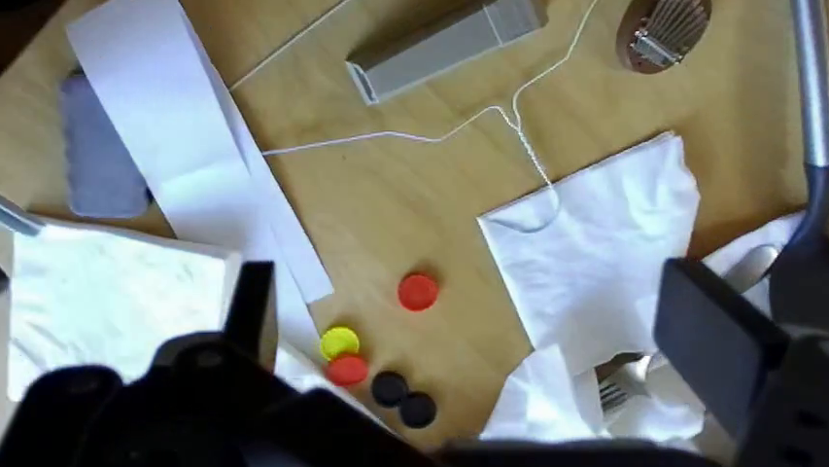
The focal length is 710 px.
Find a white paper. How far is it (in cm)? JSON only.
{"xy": [157, 84], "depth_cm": 49.6}
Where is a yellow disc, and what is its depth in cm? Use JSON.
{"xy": [338, 341], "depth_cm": 57.9}
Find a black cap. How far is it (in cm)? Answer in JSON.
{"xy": [416, 405], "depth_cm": 59.4}
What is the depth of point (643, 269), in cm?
56.5
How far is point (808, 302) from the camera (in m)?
0.556
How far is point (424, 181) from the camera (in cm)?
54.3
